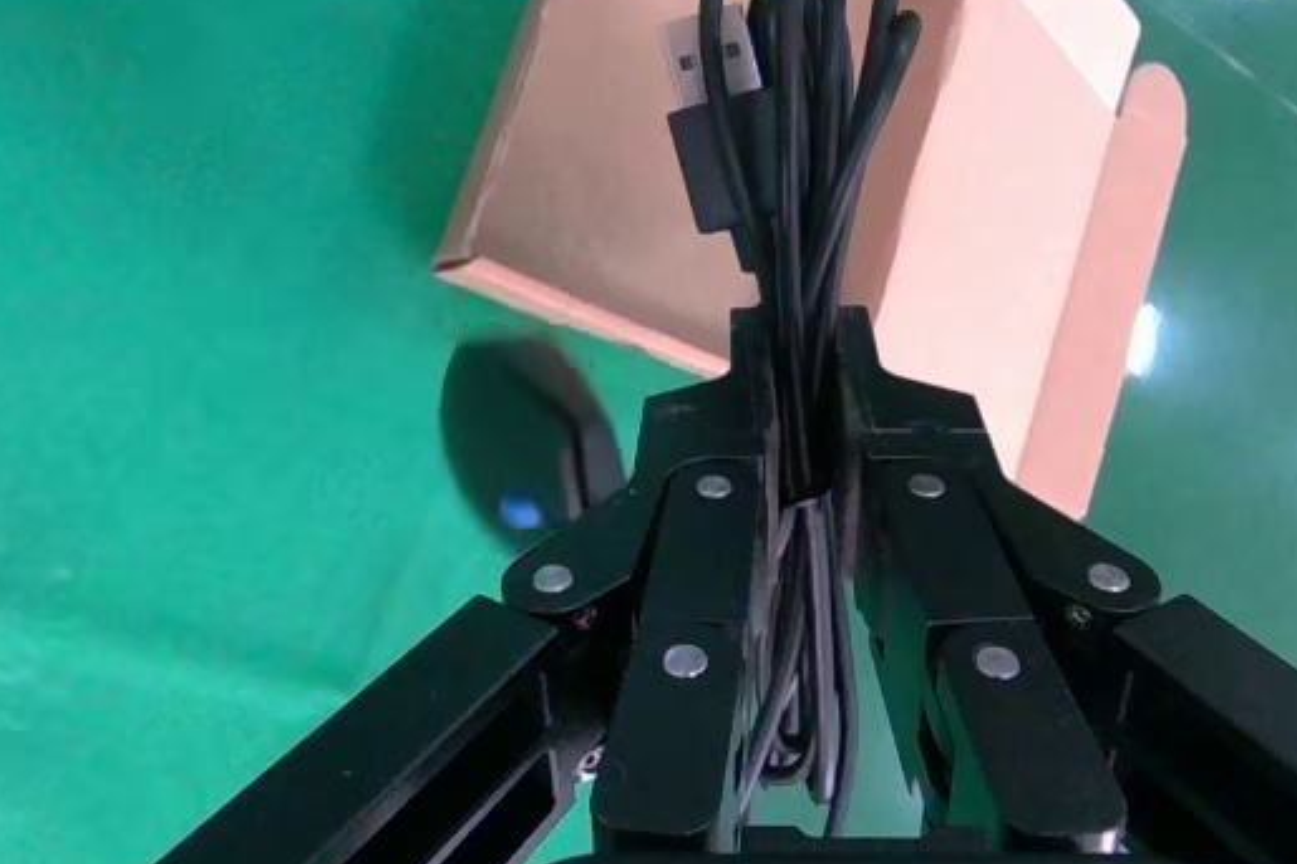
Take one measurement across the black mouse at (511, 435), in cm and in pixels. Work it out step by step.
Physical size ≈ 6.5 cm
Endpoints: (452, 472), (587, 389)
Size in the image = √((587 - 452)² + (472 - 389)²) = 158 px
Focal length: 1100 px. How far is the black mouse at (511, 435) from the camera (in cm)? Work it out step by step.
Distance = focal length × physical size / size in the image = 1100 × 6.5 / 158 = 45.3 cm
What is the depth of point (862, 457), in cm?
12.1
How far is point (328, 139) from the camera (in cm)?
41.2
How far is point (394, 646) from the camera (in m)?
0.432
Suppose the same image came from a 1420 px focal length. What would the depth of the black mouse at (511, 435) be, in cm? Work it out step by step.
Distance = focal length × physical size / size in the image = 1420 × 6.5 / 158 = 58.4 cm
